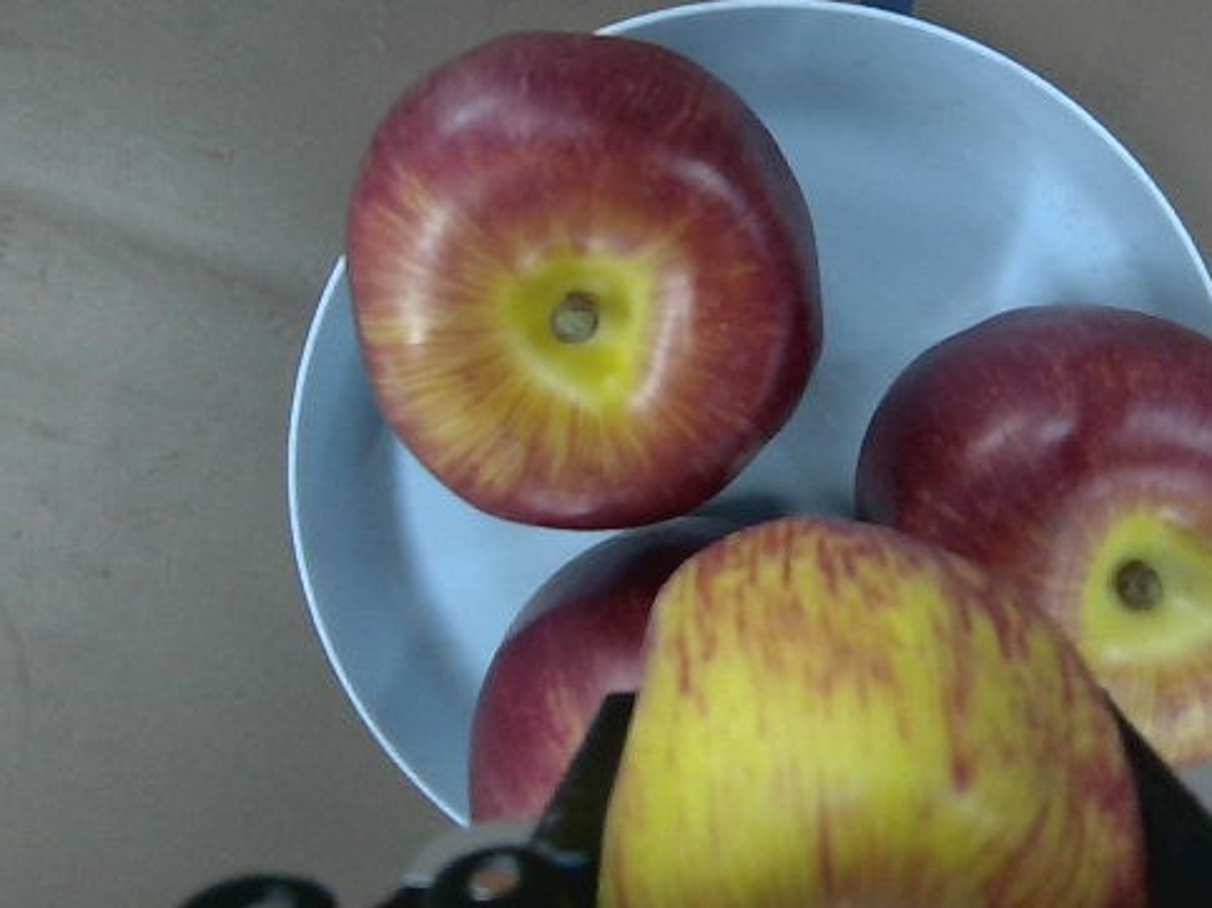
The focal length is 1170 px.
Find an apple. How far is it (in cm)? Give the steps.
Position in the image: (585, 277)
Edges: (583, 36), (583, 527)
Size in the image = 527 - 36 = 491 px
Actual size ≈ 7.4 cm
Distance from the camera = focal length * actual size / size in the image = 1170 * 7.4 / 491 = 17.6 cm
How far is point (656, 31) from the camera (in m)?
0.211
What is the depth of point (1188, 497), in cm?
17.5
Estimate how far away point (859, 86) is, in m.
0.222
